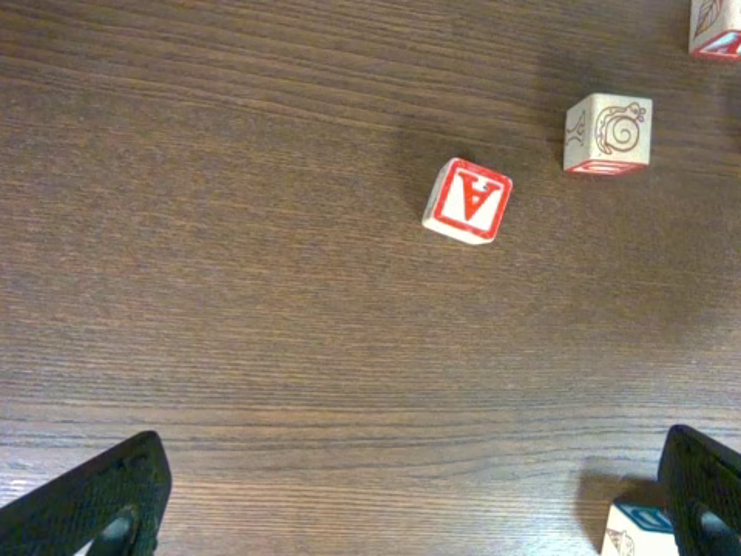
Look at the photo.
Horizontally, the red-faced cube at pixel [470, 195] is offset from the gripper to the right.
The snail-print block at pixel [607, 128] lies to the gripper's right.
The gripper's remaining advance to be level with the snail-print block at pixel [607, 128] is 16.8 centimeters.
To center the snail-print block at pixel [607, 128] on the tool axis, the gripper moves 8.9 centimeters to the right and 3.3 centimeters up.
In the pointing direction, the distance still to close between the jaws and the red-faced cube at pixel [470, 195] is 14.6 centimeters.
